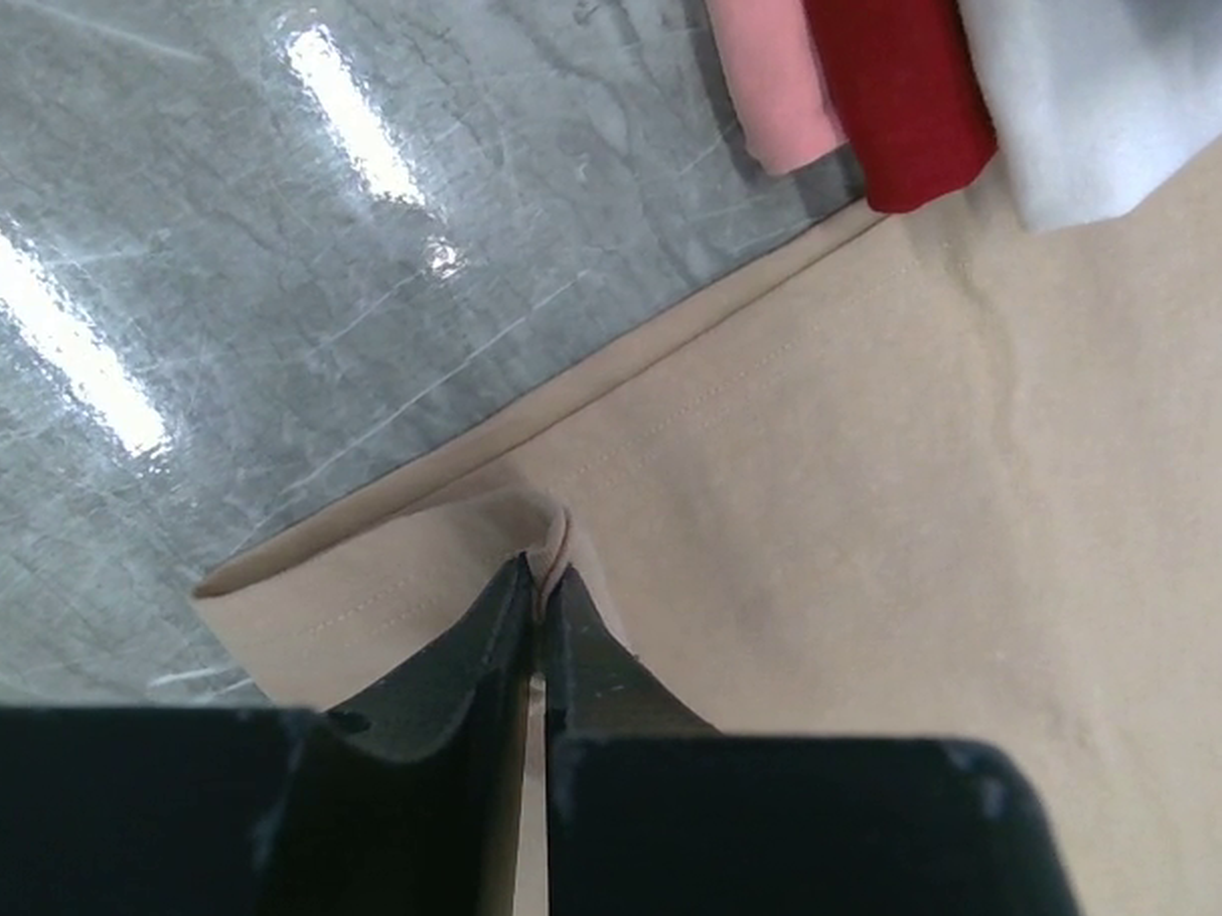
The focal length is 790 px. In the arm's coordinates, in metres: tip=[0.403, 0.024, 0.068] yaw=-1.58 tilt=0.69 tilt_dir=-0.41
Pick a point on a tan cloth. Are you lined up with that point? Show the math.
Tan cloth: at (902, 494)
Spot straight below the gripper: (488, 506)
Error right in the image ~ 0.123 m
Error up in the image ~ -0.005 m
Image right, in the arm's axes = (cos(yaw), sin(yaw)) = (cos(-1.58), sin(-1.58)) = (-0.009, -1.000)
Image up, in the arm's axes = (-sin(yaw), cos(yaw)) = (1.000, -0.009)
Move = error right * image right + error up * image up = 0.123 * (-0.009, -1.000) + (-0.005) * (1.000, -0.009) = (-0.006, -0.123) m
Goal = tip + move = (0.403, 0.024) + (-0.006, -0.123) = (0.397, -0.099) m
Length of the move = sqrt((-0.006)**2 + (-0.123)**2) = 0.123 m
Lined up (within 0.02 m)? 0.123 >= 0.02, so no
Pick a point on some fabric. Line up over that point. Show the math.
Fabric: at (896, 65)
Spot straight below the gripper: (488, 506)
Error right in the image ~ 0.078 m
Error up in the image ~ 0.098 m
Image right, in the arm's axes = (cos(yaw), sin(yaw)) = (cos(-1.58), sin(-1.58)) = (-0.009, -1.000)
Image up, in the arm's axes = (-sin(yaw), cos(yaw)) = (1.000, -0.009)
Move = error right * image right + error up * image up = 0.078 * (-0.009, -1.000) + 0.098 * (1.000, -0.009) = (0.097, -0.079) m
Goal = tip + move = (0.403, 0.024) + (0.097, -0.079) = (0.500, -0.055) m
Length of the move = sqrt(0.097**2 + (-0.079)**2) = 0.125 m
Lined up already (within 0.02 m)? 0.125 >= 0.02, so no
